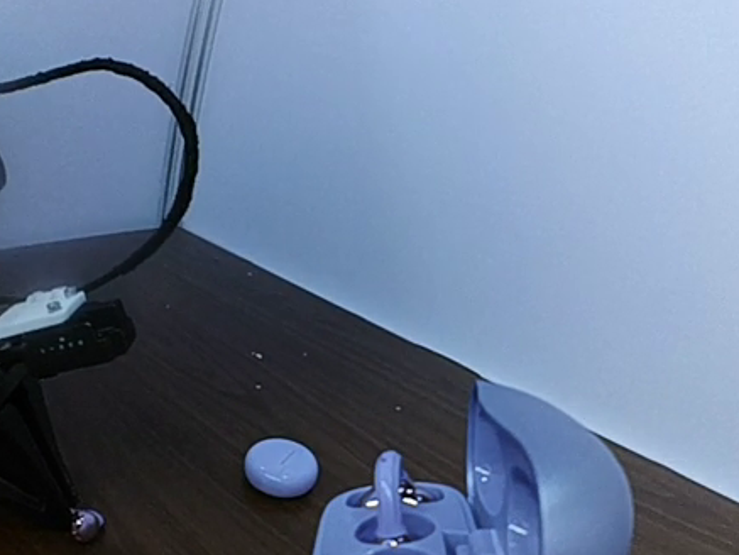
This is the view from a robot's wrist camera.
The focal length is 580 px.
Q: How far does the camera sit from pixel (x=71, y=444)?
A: 34.2 cm
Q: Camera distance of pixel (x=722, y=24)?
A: 43.8 cm
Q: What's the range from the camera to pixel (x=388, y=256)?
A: 66.9 cm
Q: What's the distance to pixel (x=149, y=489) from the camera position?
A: 32.6 cm
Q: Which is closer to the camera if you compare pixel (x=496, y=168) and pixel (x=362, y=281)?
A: pixel (x=496, y=168)
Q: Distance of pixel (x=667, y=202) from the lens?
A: 49.3 cm
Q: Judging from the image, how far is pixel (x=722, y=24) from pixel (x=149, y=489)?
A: 61.4 cm
